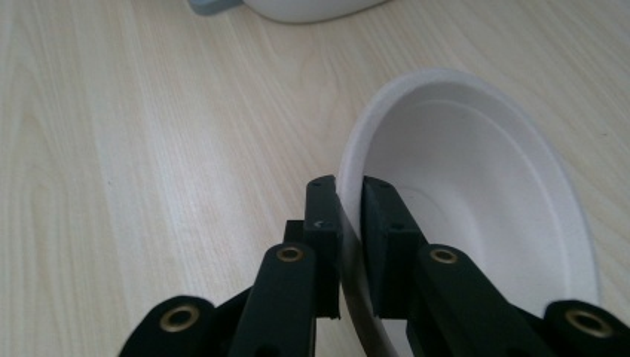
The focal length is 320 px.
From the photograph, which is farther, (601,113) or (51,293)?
(601,113)

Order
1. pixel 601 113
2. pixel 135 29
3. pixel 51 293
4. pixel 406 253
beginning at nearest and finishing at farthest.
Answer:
pixel 406 253
pixel 51 293
pixel 601 113
pixel 135 29

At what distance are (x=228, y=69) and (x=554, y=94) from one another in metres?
0.21

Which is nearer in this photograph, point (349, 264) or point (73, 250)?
point (349, 264)

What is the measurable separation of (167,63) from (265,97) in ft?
0.24

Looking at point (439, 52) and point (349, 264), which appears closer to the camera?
point (349, 264)

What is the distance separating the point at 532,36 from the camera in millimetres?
216

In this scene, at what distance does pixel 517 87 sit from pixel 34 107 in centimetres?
30.4

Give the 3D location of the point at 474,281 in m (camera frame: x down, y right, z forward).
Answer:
(0.019, 0.030, 0.060)

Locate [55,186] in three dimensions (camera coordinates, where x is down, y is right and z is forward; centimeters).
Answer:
(0.5, -14.8, 18.3)

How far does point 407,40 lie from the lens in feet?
0.71

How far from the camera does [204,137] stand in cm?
19.2

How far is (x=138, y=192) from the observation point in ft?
0.59

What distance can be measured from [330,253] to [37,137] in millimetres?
212

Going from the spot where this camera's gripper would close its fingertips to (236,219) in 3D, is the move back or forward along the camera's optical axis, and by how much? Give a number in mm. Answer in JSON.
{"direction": "forward", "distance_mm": 62}

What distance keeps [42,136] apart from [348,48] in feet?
0.65

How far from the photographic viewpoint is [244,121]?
196mm

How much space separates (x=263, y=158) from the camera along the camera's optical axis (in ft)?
0.61

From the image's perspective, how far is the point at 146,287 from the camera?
0.16 meters

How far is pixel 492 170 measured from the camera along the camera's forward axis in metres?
0.17

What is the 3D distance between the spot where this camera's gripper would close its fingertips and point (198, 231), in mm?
96

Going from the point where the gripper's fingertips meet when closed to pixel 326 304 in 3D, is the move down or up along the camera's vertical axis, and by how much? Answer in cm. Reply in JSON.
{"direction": "down", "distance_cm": 2.4}

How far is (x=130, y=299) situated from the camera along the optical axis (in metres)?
0.16

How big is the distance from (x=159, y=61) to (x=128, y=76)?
2.2cm

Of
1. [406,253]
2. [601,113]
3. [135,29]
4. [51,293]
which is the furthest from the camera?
[135,29]

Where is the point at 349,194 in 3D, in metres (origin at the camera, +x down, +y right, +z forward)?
(0.005, 0.011, 0.097)

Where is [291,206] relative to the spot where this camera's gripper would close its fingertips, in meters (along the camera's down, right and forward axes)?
(0.008, -0.021, 0.064)
